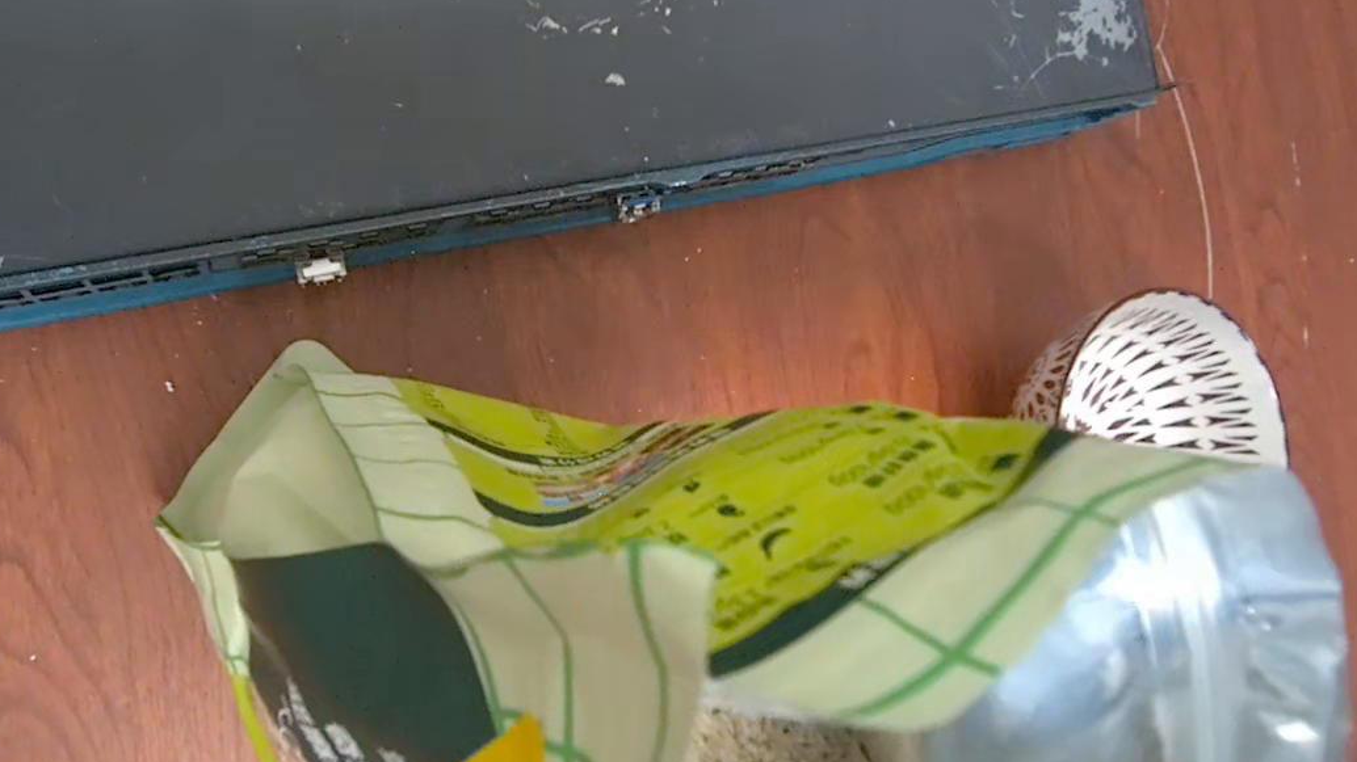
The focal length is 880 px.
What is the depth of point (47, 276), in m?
0.211
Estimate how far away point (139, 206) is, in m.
0.217
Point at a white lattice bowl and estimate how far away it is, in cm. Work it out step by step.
Pixel: (1155, 375)
Endpoints: (1045, 351), (1275, 385)
Span in pixels = √((1275 - 1045)² + (385 - 351)²) = 232 px
Real span ≈ 9.1 cm
Depth = focal length · real span / span in pixels = 880 · 9.1 / 232 = 34.5 cm
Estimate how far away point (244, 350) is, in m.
0.264
